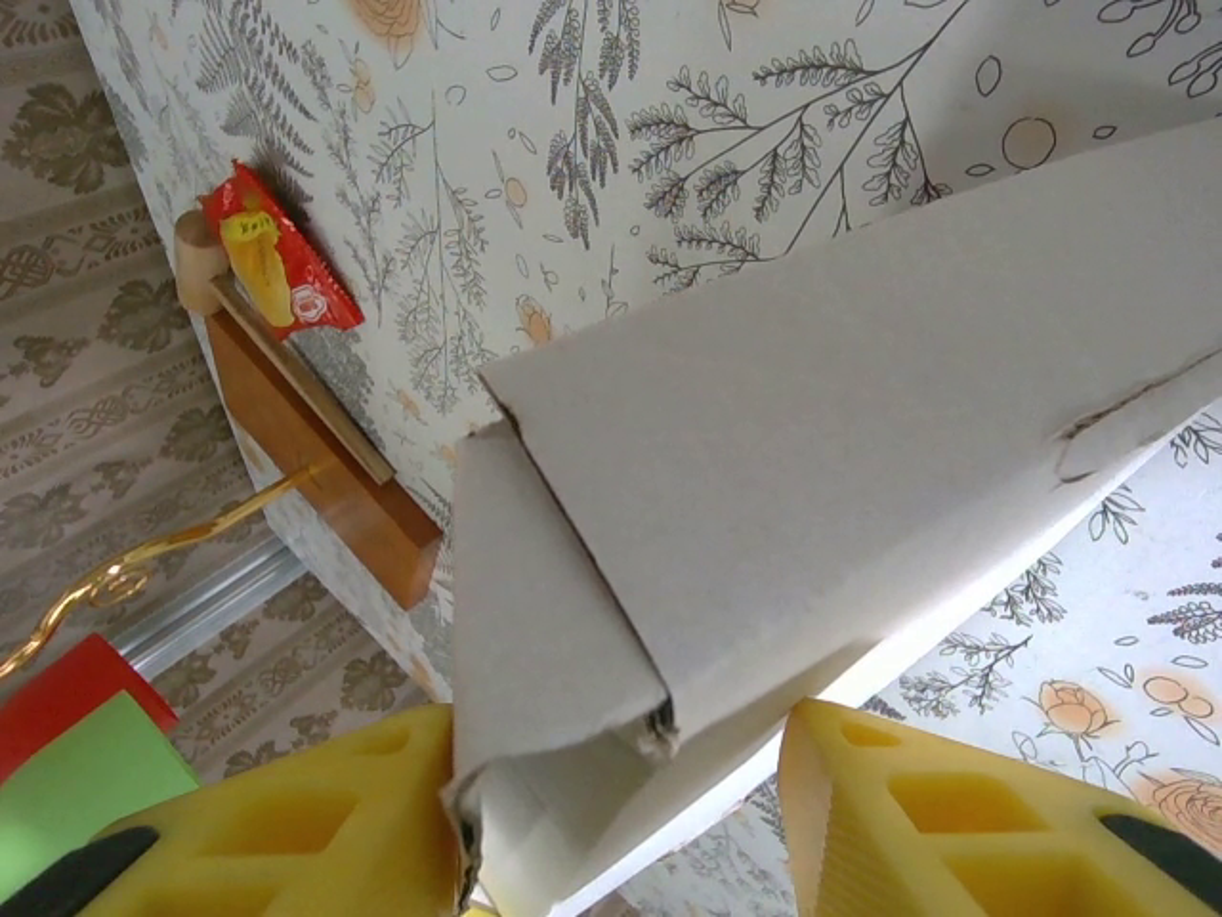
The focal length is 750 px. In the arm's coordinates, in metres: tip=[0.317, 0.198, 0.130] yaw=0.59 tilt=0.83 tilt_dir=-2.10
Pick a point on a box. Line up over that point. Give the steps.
Box: at (820, 459)
Spot straight below the gripper: (1011, 342)
Offset right in the picture ~ 0.006 m, after correcting for the viewing angle (in raw pixels, the point is left of the landing spot)
Offset up in the picture ~ 0.036 m, after correcting for the viewing angle (in raw pixels, the point is below the landing spot)
Picture right, in the arm's axes = (cos(yaw), sin(yaw)) = (cos(0.59), sin(0.59)) = (0.831, 0.556)
Picture up, in the arm's axes = (-sin(yaw), cos(yaw)) = (-0.556, 0.831)
Move = offset right * picture right + offset up * picture up = 0.006 * (0.831, 0.556) + 0.036 * (-0.556, 0.831) = (-0.015, 0.033) m
New position = tip + move = (0.317, 0.198) + (-0.015, 0.033) = (0.302, 0.231) m
Distance to move = sqrt((-0.015)**2 + 0.033**2) = 0.036 m
Already lined up (within 0.02 m)? 0.036 >= 0.02, so no
